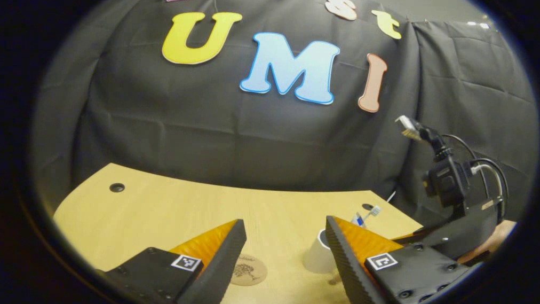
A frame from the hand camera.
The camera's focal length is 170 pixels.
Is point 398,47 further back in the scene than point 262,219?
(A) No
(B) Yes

(B) Yes

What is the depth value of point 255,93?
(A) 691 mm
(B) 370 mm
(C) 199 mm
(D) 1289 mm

(A) 691 mm

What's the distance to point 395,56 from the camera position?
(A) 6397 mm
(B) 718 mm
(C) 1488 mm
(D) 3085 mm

(B) 718 mm

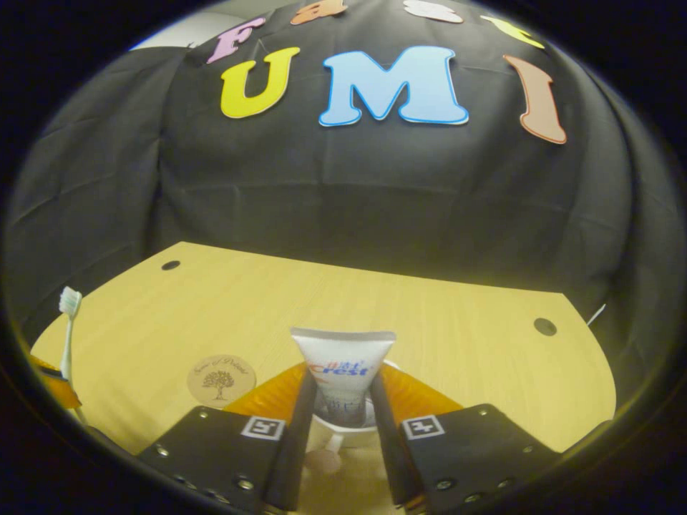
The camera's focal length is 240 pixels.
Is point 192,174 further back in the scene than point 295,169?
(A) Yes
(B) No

(A) Yes

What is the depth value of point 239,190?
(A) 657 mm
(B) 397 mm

(A) 657 mm

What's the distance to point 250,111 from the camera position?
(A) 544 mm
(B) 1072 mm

(A) 544 mm

